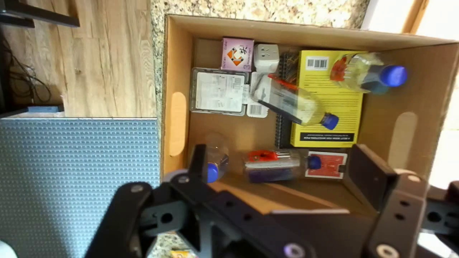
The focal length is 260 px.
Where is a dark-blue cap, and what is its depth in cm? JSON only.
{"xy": [394, 75], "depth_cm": 37.4}
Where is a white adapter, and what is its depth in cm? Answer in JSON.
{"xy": [265, 50], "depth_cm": 54.2}
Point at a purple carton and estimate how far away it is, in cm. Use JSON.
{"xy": [238, 47], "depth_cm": 51.9}
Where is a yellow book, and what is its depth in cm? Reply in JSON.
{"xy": [341, 99], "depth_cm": 56.9}
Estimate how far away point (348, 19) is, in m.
0.568
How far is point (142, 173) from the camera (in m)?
1.585
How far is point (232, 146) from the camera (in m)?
0.629
